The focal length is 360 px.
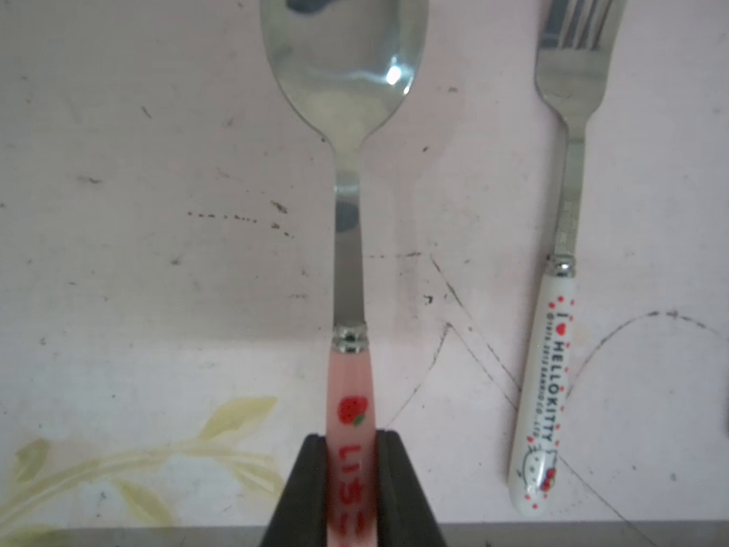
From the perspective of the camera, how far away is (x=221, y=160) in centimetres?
11.2

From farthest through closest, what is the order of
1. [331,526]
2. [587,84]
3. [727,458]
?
1. [727,458]
2. [587,84]
3. [331,526]

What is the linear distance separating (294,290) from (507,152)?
0.08 metres

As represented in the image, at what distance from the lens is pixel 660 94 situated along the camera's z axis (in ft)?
0.38

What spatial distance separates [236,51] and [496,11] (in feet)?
0.27

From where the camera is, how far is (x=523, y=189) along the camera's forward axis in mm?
121

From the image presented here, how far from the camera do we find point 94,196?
4.41 inches

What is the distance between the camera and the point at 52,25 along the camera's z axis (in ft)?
0.33

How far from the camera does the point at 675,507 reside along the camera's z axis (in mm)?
149

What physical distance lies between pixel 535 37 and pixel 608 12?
0.074ft

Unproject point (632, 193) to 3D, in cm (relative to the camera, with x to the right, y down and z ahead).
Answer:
(8.9, -2.5, 12.3)

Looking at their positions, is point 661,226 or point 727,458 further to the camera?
point 727,458

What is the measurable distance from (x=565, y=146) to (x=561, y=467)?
110 mm

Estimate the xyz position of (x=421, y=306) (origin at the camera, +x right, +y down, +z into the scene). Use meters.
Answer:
(0.019, 0.010, 0.127)

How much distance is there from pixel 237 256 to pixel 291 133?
4.1 cm

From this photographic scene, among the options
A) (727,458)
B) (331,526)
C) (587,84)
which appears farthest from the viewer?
(727,458)

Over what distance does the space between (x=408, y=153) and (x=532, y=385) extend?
0.08 meters

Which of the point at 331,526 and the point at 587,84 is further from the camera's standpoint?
the point at 587,84

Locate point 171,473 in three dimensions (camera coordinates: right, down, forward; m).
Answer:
(-0.071, 0.068, 0.133)

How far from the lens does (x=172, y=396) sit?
12.7 cm

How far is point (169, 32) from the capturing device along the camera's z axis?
0.10m

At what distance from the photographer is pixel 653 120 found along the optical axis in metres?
0.12

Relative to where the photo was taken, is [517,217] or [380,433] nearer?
[380,433]
